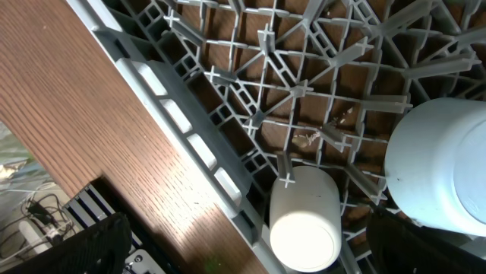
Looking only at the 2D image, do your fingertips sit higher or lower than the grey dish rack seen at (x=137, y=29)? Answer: In the 2D image, the fingertips appear lower than the grey dish rack seen at (x=137, y=29).
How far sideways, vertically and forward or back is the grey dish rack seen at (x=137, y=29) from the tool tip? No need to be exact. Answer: The move that takes the tool tip to the grey dish rack, in its own frame, is 119 millimeters left, 60 millimeters up and 226 millimeters forward.
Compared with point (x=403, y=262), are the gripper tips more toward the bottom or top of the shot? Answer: The gripper tips are nearer the top of the shot than point (x=403, y=262).
